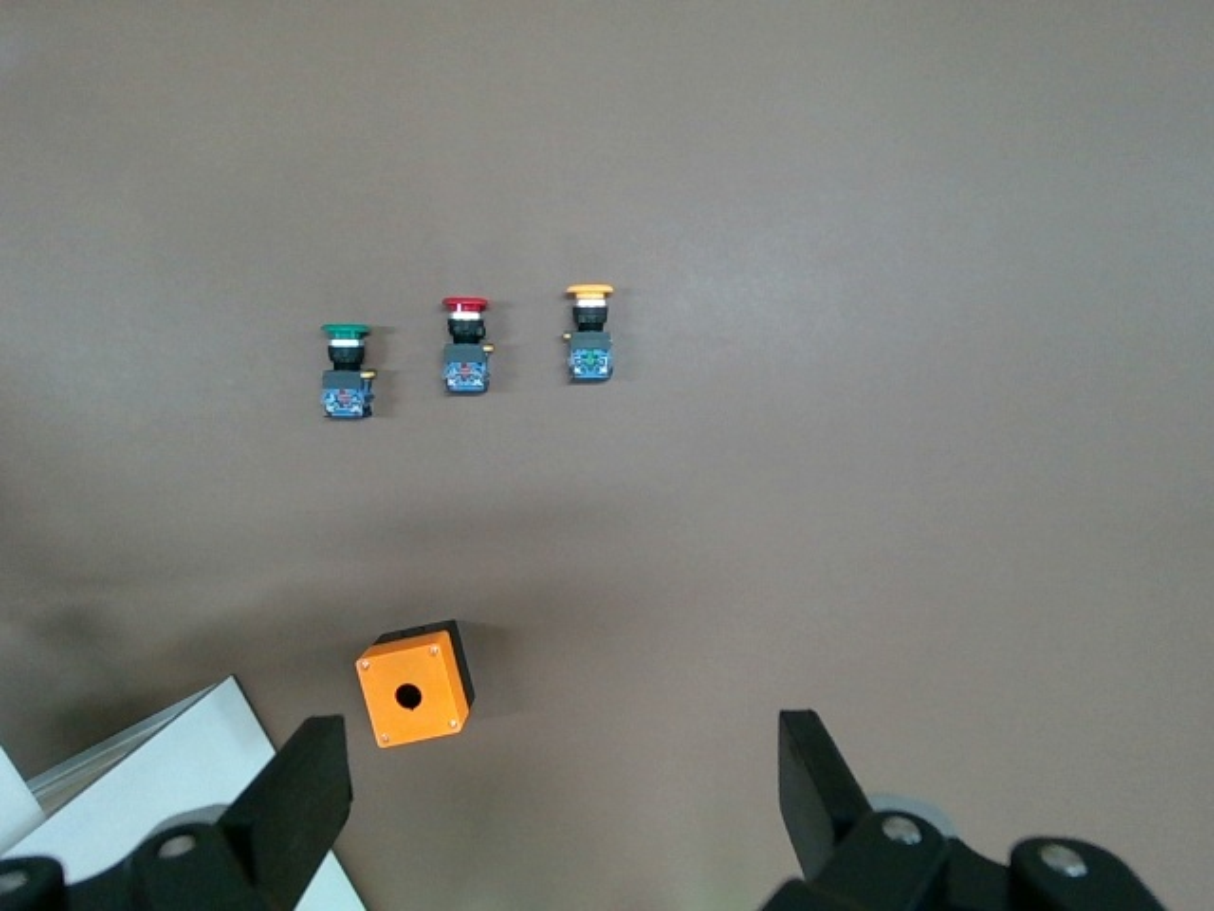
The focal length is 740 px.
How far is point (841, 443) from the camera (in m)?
0.64
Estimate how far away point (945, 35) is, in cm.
59.8
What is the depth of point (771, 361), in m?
0.63
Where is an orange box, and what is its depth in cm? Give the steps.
Location: (414, 678)
Opposite edges: (364, 697), (468, 672)
Size in the image = √((468 − 364)² + (697 − 672)²) = 107 px
Actual size ≈ 8.6 cm
Distance = focal length × actual size ÷ size in the image = 740 × 8.6 ÷ 107 = 59.5 cm
